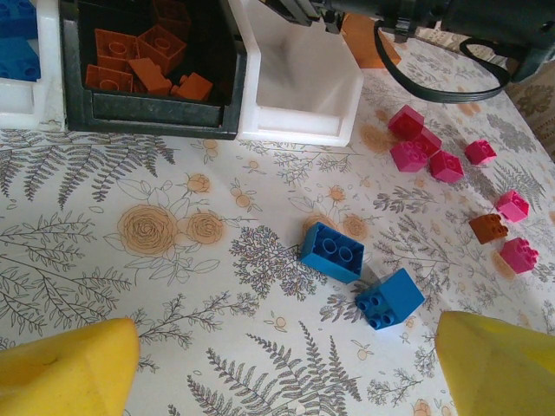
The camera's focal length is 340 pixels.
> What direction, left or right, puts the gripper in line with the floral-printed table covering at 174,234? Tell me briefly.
That's left.
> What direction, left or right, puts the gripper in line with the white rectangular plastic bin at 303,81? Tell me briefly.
That's right.
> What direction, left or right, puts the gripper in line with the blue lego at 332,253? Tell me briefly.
That's right.
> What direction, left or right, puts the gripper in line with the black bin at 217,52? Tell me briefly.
That's left.
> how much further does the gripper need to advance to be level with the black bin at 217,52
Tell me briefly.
9.4 inches forward.
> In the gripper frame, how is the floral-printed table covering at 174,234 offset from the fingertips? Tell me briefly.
Shift 3.1 inches left, 2.0 inches down and 5.6 inches forward.
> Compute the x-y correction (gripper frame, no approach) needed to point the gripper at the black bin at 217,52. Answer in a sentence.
It's 2.2 inches left and 2.6 inches up in the gripper's frame.
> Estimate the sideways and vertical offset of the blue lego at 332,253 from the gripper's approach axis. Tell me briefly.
You'd move 1.6 inches right and 3.2 inches down.
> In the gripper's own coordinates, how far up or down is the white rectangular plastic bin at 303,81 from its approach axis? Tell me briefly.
Shift 1.4 inches up.
